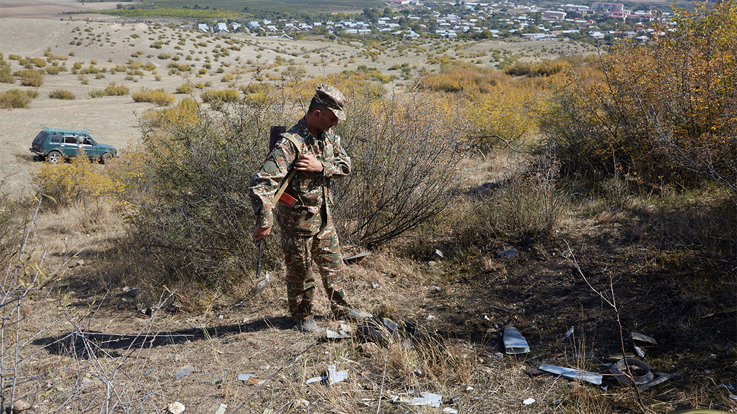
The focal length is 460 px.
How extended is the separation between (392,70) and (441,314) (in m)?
27.2

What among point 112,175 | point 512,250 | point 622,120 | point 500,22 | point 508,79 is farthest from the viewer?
point 500,22

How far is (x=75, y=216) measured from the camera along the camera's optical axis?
7883mm

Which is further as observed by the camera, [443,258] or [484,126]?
[484,126]

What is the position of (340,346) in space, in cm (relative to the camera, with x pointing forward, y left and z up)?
(332, 20, -101)

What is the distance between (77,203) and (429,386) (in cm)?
849

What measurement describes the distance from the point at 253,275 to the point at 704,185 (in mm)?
5014

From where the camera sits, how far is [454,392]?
2814mm

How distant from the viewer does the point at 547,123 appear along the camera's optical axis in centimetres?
872

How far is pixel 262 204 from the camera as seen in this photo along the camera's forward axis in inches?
118

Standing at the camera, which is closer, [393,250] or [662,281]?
[662,281]

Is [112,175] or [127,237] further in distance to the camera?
[112,175]

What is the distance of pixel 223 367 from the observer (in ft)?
10.4

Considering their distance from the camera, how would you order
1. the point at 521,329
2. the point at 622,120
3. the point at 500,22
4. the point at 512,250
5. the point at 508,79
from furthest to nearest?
the point at 500,22 > the point at 508,79 > the point at 622,120 > the point at 512,250 > the point at 521,329

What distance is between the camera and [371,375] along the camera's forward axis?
9.90 ft

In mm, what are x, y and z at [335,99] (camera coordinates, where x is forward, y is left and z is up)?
(3135, 227, 737)

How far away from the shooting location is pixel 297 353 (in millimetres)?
3316

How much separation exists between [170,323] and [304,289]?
1.40 metres

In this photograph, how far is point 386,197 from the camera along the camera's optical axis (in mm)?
5121

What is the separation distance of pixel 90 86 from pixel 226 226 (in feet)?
87.8

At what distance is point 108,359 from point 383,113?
3.86m

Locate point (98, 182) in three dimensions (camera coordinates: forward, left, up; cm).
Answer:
(893, 525, 48)

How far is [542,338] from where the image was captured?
10.9 ft
